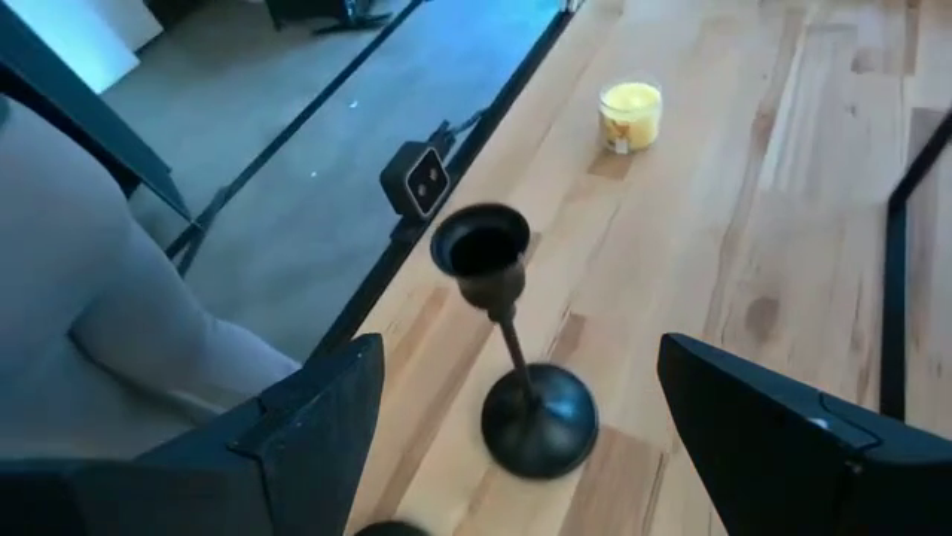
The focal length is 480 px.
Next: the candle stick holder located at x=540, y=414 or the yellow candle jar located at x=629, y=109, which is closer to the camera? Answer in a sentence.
Measured from the camera, the closer of the candle stick holder located at x=540, y=414 and the yellow candle jar located at x=629, y=109 is the candle stick holder.

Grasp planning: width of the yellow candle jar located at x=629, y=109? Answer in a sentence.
A grasp on the yellow candle jar located at x=629, y=109 requires a jaw opening of about 4.6 centimetres.

